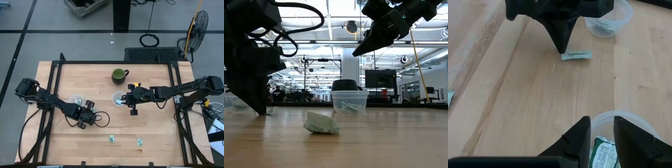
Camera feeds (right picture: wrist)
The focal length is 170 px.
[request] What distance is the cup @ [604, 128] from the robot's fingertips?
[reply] around 12.3 centimeters
